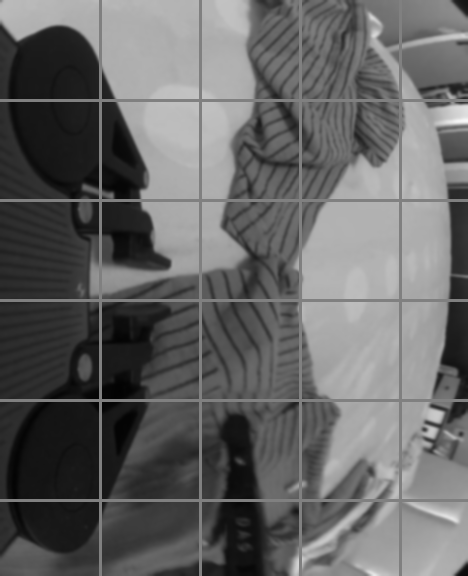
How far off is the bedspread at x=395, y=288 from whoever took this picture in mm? 430 mm
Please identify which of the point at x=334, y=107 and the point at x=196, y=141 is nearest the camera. the point at x=196, y=141
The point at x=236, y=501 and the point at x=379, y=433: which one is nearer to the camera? the point at x=236, y=501
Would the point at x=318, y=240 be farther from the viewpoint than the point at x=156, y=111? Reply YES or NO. YES
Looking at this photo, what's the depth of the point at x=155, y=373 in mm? 152 mm
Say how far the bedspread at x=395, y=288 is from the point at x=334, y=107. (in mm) 350 mm
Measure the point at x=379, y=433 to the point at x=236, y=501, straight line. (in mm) 623 mm
